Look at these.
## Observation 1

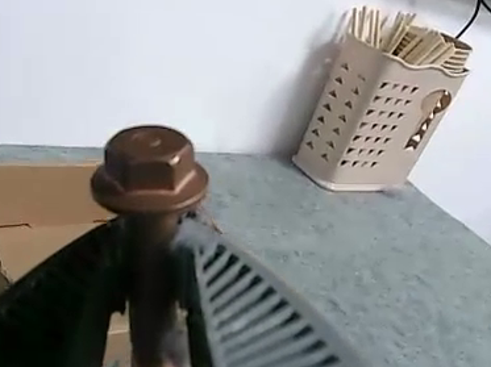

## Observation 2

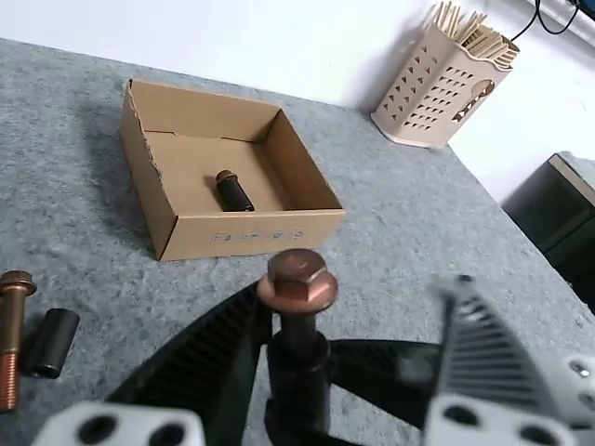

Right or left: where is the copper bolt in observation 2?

left

